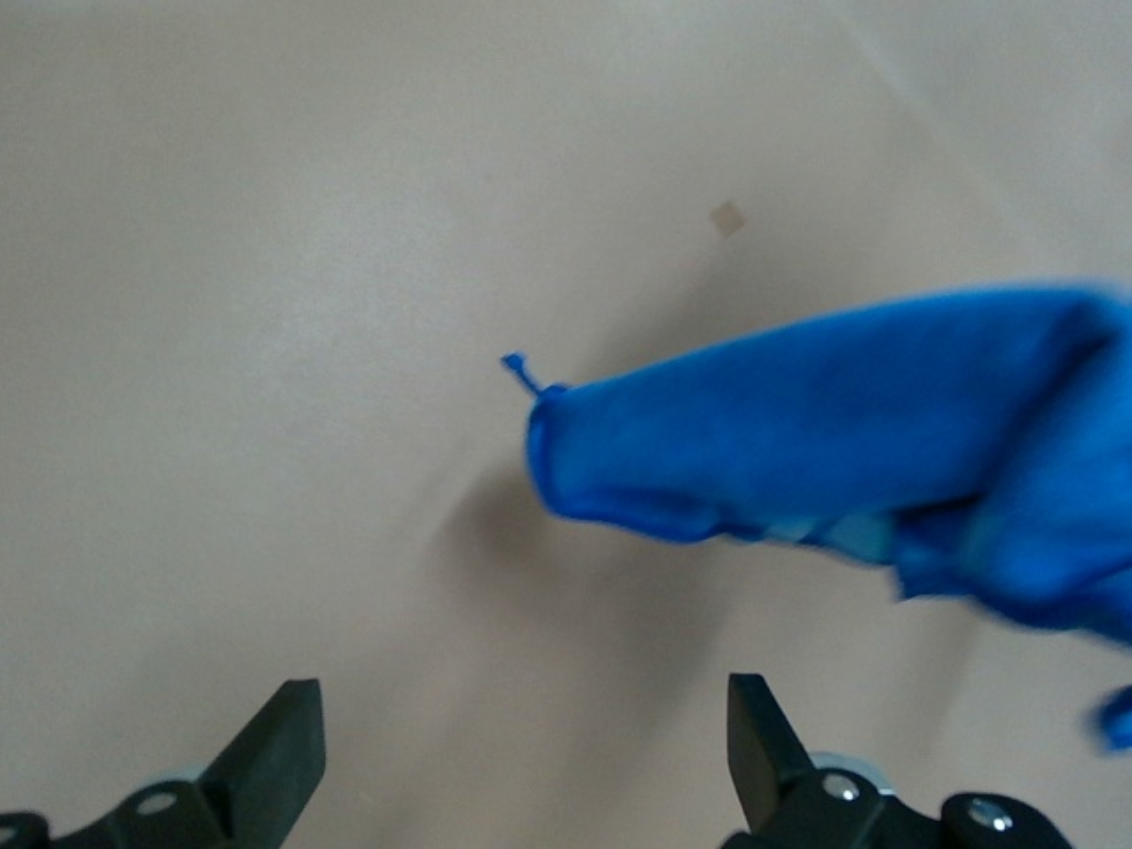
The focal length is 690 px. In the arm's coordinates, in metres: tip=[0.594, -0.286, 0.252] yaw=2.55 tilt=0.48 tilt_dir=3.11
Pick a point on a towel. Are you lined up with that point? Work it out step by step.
Towel: pixel (938, 437)
Going straight down, the gripper lands at: (374, 605)
Offset right in the image ≈ 0.134 m
Offset up in the image ≈ 0.066 m
Image right, in the arm's axes = (cos(yaw), sin(yaw)) = (cos(2.55), sin(2.55)) = (-0.830, 0.558)
Image up, in the arm's axes = (-sin(yaw), cos(yaw)) = (-0.558, -0.830)
Move = offset right * image right + offset up * image up = 0.134 * (-0.830, 0.558) + 0.066 * (-0.558, -0.830) = (-0.148, 0.020) m
Target = tip + move = (0.594, -0.286) + (-0.148, 0.020) = (0.446, -0.266) m
Length of the move = sqrt((-0.148)^2 + 0.020^2) = 0.149 m
Lined up (within 0.02 m)? 0.149 >= 0.02, so no
